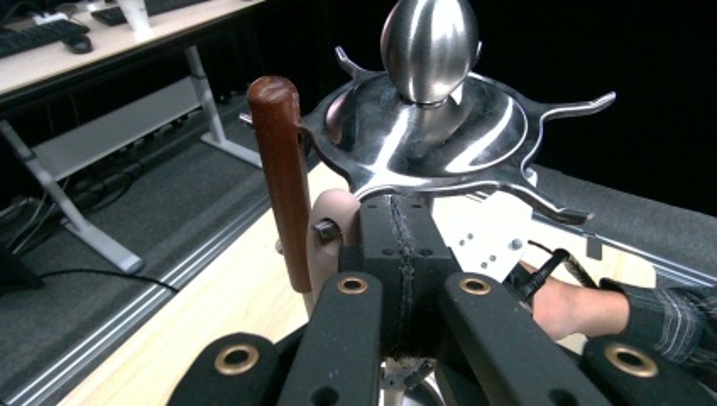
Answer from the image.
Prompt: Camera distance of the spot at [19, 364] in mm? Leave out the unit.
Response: 1177

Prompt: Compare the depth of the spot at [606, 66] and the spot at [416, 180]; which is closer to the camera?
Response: spot at [416, 180]

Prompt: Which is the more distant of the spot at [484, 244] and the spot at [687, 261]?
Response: spot at [687, 261]

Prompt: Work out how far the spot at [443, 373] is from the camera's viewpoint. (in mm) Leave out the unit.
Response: 76

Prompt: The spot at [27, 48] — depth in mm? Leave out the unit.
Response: 1049

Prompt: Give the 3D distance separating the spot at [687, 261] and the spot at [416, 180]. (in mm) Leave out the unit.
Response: 1667

